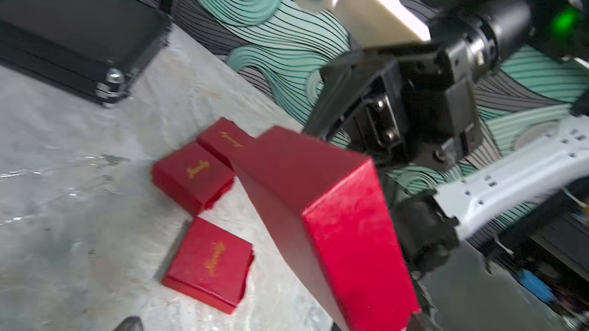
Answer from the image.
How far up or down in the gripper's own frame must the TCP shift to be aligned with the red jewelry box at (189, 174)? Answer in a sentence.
In gripper coordinates, the vertical correction needed to align with the red jewelry box at (189, 174) is 11.6cm down.

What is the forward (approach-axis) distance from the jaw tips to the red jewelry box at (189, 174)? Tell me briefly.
28.6cm from the fingertips.

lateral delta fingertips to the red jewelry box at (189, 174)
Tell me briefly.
For the red jewelry box at (189, 174): 11.4cm to the left.

